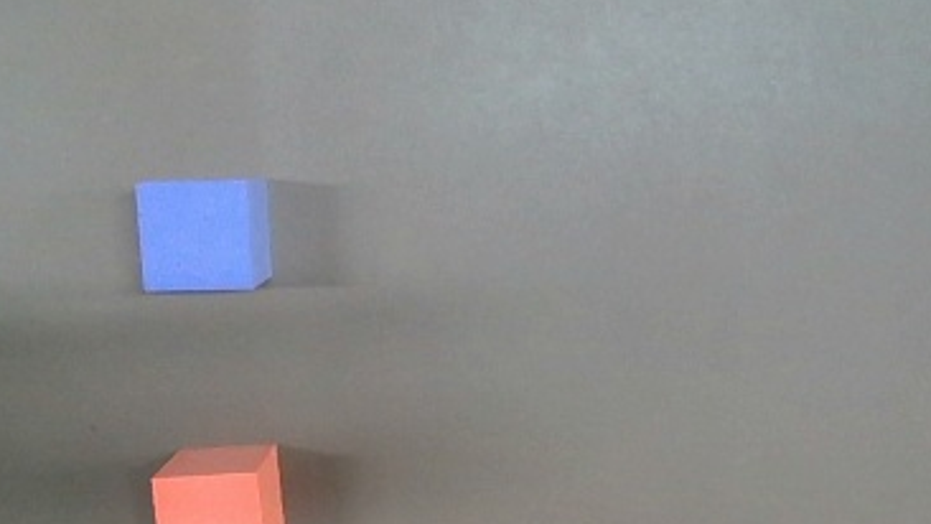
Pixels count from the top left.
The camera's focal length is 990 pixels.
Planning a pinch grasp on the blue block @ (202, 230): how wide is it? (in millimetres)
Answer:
70 millimetres
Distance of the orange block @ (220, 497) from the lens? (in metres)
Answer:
0.570 metres
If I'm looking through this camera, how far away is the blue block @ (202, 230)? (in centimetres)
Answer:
53.8 centimetres
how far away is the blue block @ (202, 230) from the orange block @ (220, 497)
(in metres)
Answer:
0.154 metres
